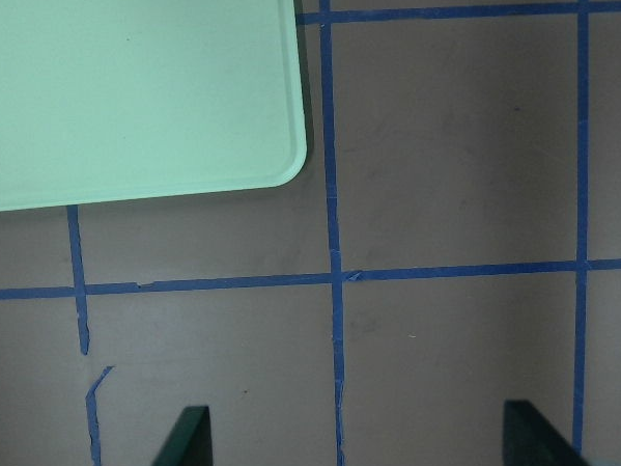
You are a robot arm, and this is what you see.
* **measured depth of pixel (x=276, y=289) (mm):** 457
* **depth of pixel (x=502, y=325) (mm):** 463
* **pixel (x=181, y=138) depth estimate (mm):** 437
* **pixel (x=470, y=412) ↔ pixel (x=502, y=325) distance (mm):** 94
* **spatial distance pixel (x=181, y=138) to pixel (x=276, y=289) (mm):** 163
* **pixel (x=308, y=236) depth estimate (mm):** 451
* **camera-to-pixel (x=470, y=412) distance (mm):** 473
* **pixel (x=68, y=299) distance from pixel (x=308, y=236) (mm):** 234
